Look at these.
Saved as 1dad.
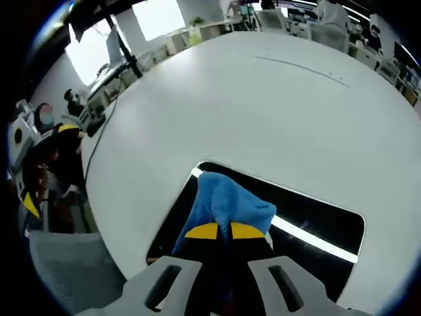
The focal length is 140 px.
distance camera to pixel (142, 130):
25 cm
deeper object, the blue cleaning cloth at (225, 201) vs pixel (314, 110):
pixel (314, 110)
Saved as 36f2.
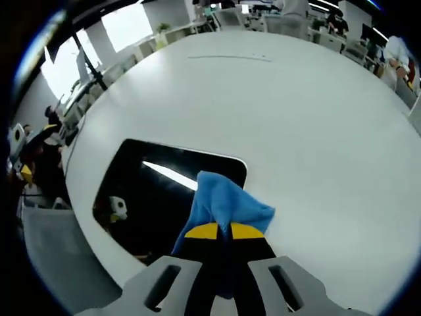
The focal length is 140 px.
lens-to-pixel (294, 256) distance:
10 cm
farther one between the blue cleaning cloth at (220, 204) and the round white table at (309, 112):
the round white table
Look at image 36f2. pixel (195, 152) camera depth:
17 cm
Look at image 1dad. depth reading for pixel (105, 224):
16 cm
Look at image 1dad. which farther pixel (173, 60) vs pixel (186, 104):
pixel (173, 60)
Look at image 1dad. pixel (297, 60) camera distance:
29 cm
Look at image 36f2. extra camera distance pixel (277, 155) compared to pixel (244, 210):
5 cm
